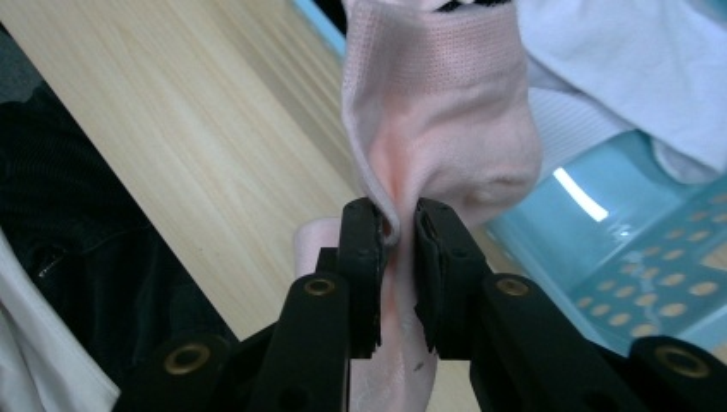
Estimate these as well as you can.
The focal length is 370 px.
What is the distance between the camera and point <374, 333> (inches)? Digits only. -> 3.0
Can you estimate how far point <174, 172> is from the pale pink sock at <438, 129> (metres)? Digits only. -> 0.213
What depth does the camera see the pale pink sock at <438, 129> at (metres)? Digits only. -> 0.105
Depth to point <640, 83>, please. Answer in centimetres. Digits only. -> 20.1
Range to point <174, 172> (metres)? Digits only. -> 0.256
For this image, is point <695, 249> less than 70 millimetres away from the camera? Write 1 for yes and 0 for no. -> 0
